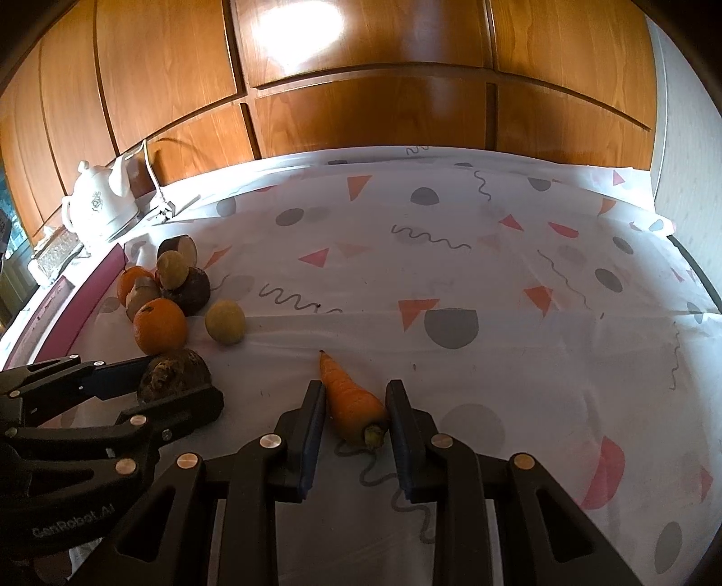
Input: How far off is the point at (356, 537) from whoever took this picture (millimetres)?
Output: 79 mm.
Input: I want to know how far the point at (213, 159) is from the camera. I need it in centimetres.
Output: 41.2 cm.
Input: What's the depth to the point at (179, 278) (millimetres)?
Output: 165 mm.
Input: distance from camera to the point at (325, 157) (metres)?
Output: 0.381 m.
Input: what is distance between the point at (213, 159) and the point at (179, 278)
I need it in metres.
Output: 0.391 m.
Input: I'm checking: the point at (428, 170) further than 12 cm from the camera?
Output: Yes.
